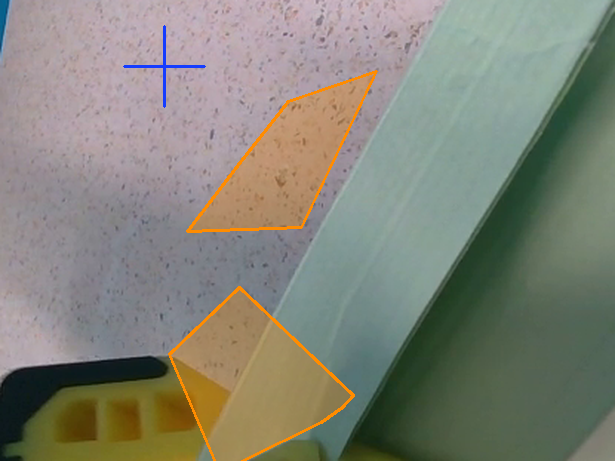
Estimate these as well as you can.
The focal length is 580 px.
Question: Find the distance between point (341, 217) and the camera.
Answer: 94 mm.

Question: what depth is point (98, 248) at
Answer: 389 mm.

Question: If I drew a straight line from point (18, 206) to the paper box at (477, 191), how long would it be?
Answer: 514 mm.

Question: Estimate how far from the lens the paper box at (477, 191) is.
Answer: 72 mm.

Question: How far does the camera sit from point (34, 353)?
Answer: 449 mm.

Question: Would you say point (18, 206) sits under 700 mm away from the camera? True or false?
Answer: True.

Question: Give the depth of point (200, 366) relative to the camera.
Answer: 296 mm.

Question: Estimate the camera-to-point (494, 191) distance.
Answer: 70 mm.

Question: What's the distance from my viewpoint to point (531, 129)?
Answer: 68 mm.

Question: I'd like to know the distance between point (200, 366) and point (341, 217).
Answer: 222 mm.

